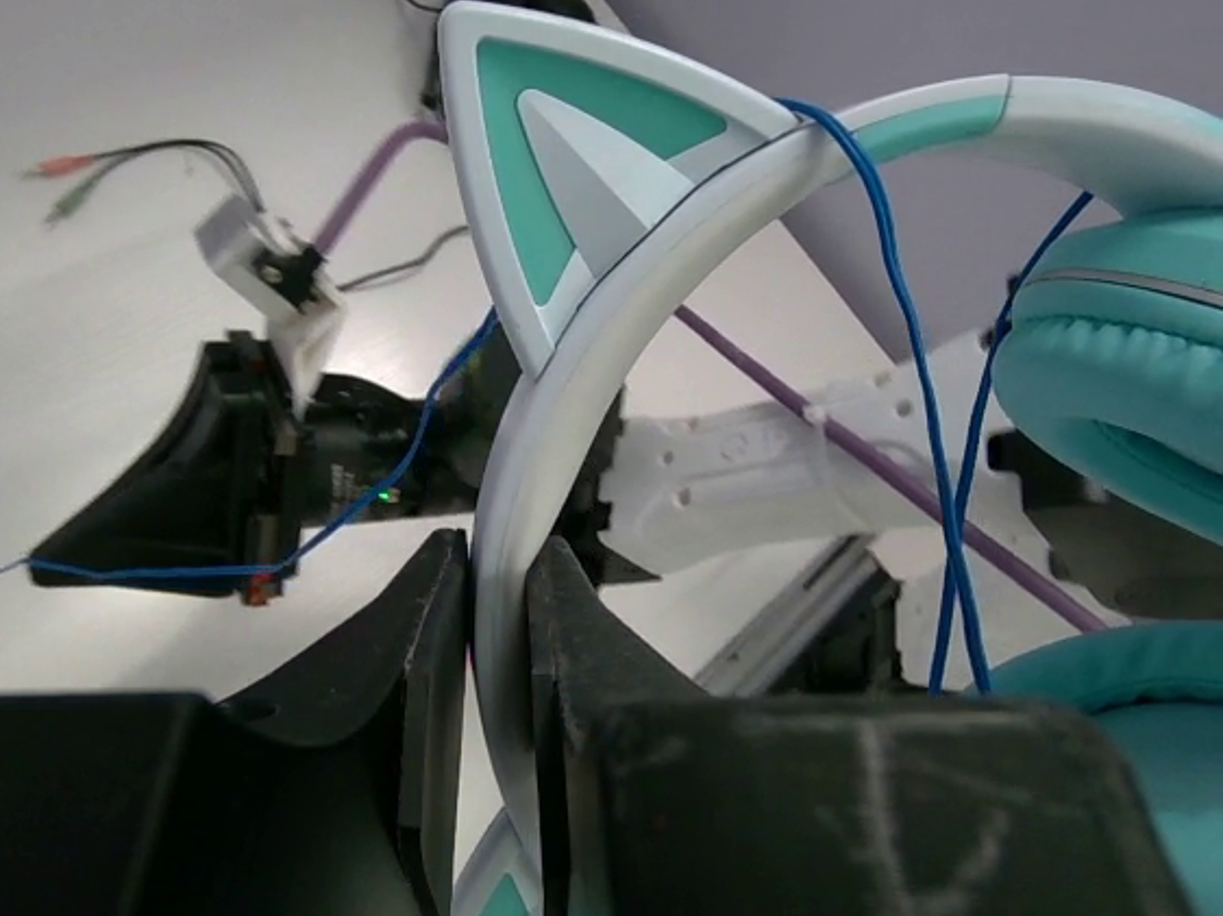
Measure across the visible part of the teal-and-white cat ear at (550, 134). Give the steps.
Physical size ~ 4.0 cm
Edge pixels: (440, 22), (646, 231)
Apparent size = sqrt((646 - 440)**2 + (231 - 22)**2) = 293 px
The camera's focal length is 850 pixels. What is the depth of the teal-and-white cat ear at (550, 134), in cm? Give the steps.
Distance = focal length * physical size / apparent size = 850 * 4.0 / 293 = 11.6 cm
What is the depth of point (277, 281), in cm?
30.6
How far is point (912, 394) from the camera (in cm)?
30.8
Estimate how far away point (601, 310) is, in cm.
12.1
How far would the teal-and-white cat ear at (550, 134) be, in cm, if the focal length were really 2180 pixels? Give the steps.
Distance = focal length * physical size / apparent size = 2180 * 4.0 / 293 = 29.8 cm
